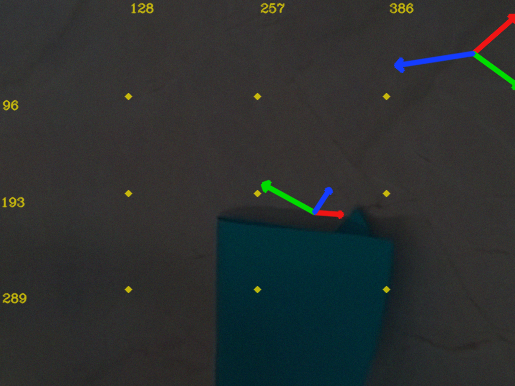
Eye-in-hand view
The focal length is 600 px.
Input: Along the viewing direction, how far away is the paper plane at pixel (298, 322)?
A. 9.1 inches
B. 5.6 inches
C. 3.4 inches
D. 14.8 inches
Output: A
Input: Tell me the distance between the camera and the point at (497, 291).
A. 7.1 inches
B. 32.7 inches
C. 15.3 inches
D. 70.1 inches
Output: A
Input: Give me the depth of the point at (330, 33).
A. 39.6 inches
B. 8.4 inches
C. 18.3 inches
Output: B
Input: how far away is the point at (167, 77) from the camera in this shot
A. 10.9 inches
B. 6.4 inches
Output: A
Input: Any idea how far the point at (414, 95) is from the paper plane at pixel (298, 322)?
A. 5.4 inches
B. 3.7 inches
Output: B
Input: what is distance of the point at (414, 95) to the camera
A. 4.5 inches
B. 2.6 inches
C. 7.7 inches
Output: C
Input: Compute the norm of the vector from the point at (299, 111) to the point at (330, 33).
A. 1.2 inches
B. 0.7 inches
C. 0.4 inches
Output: A
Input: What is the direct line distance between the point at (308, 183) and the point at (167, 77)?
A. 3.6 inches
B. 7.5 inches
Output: A
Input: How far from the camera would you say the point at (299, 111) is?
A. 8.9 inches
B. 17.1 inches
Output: A
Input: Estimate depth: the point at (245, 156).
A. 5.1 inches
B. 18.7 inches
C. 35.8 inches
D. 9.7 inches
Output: D
